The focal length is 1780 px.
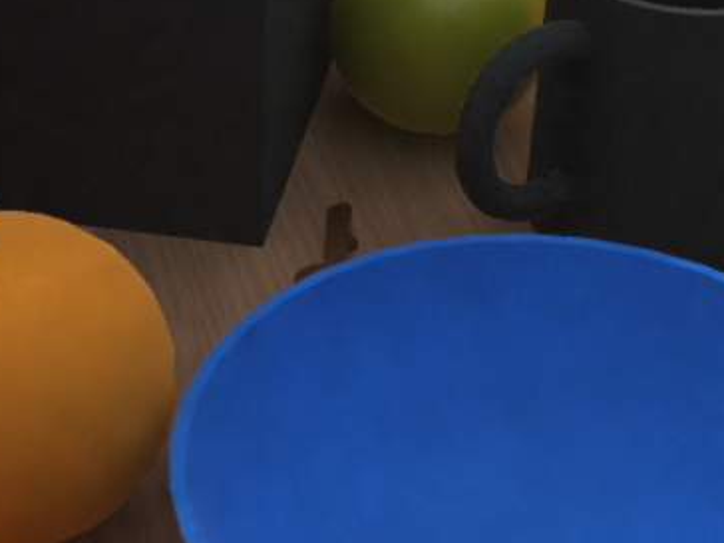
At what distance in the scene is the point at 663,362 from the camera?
1.350 feet

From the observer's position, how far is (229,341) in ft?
1.250

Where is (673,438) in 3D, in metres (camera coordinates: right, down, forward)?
(0.071, 0.038, 0.405)

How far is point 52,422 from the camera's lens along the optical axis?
0.344 meters

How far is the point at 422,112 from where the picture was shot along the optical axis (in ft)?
1.654

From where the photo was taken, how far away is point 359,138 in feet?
1.727

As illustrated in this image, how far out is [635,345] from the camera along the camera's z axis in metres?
0.414

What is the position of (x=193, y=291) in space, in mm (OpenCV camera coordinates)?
(-43, 5, 461)

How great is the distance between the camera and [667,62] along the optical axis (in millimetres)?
435

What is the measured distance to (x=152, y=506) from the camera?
39.5 centimetres

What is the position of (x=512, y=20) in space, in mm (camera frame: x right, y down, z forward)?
(42, -70, 496)

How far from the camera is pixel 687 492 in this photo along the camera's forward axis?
0.398 metres
